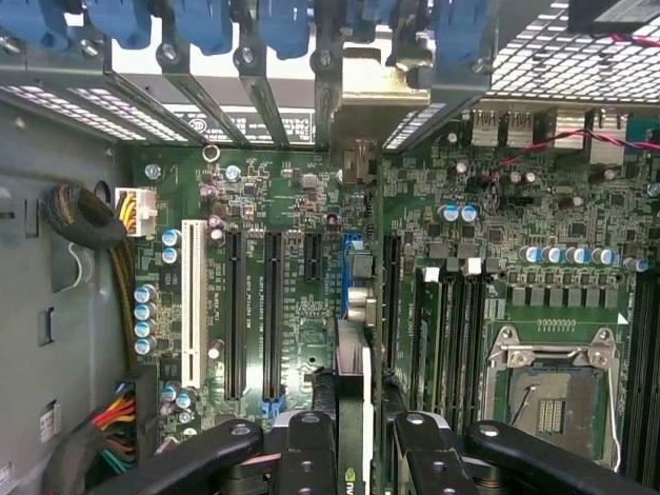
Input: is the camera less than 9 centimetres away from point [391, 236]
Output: no
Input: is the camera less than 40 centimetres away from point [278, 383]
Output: yes
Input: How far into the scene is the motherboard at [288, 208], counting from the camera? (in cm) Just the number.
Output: 22.0
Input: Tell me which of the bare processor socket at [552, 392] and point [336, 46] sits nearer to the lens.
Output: point [336, 46]
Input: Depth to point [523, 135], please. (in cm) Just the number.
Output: 20.6
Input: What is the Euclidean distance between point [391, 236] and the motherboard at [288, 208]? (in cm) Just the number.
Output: 5.6
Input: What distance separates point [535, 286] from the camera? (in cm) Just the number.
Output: 22.6
